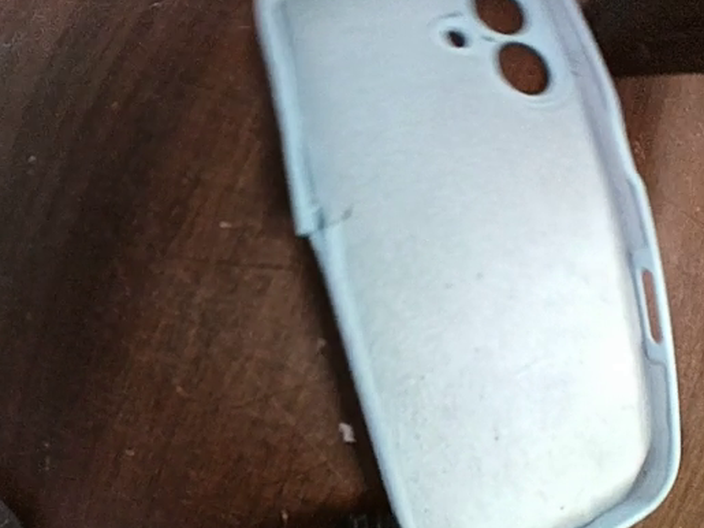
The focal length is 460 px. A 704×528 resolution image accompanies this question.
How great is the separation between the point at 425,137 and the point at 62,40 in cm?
9.0

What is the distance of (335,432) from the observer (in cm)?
9.2

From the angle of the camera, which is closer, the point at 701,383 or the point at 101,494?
the point at 101,494

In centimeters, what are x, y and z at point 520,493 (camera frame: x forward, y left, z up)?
(9.4, -4.0, -5.3)

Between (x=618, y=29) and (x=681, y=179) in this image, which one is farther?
(x=681, y=179)

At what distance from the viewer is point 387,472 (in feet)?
0.29

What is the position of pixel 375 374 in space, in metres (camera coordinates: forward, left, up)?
(0.091, -0.005, -0.022)

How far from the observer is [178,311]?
8.9cm

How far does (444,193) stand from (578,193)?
3.5 centimetres

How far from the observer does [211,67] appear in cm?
9.3

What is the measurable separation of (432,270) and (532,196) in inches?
1.18

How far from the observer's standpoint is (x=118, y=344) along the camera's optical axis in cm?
8.7

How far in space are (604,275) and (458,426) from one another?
0.167 feet

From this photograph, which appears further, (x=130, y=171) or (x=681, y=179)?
(x=681, y=179)

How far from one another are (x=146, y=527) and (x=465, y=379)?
7.9 cm

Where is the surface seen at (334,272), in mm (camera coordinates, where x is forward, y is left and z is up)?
(91, 4, -2)

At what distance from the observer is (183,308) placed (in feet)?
0.29

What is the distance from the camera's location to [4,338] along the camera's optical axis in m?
0.08

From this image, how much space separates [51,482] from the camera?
0.08 metres

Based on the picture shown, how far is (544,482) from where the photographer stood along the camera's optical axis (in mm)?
95

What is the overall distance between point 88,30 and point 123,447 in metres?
0.10
